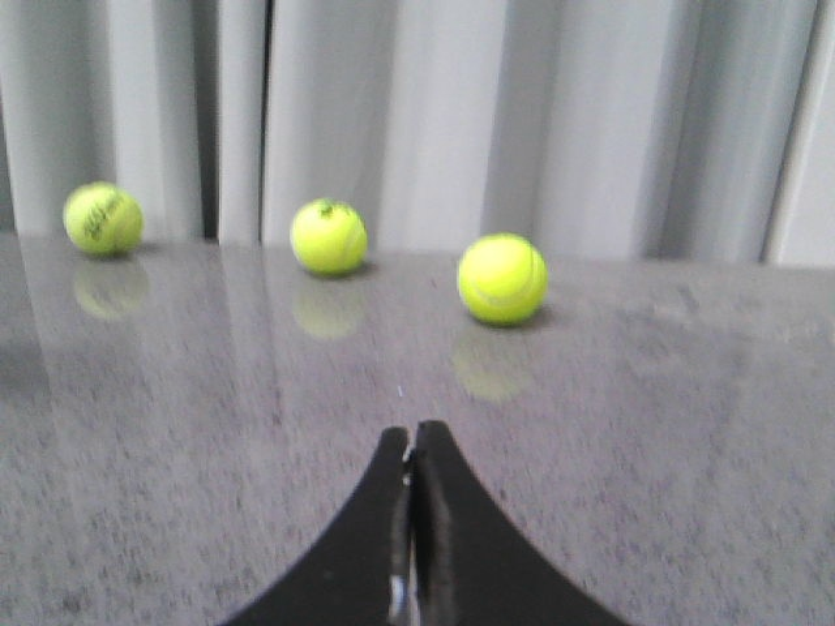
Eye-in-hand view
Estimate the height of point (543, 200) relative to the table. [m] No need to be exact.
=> Its height is 0.05m.
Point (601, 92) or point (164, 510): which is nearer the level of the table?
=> Point (164, 510) is lower.
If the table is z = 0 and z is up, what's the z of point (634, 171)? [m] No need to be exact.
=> It's 0.09m up.
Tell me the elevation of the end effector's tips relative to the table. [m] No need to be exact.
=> The tips are 0.11m up.
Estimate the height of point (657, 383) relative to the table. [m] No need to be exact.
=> Its height is 0.00m.
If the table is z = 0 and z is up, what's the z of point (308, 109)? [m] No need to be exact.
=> It's 0.13m up.
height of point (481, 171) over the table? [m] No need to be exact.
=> Its height is 0.08m.
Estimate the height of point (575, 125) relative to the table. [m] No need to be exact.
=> It's 0.13m up.
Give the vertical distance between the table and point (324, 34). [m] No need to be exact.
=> Its height is 0.20m.
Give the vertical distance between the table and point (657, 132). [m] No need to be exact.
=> Its height is 0.13m.
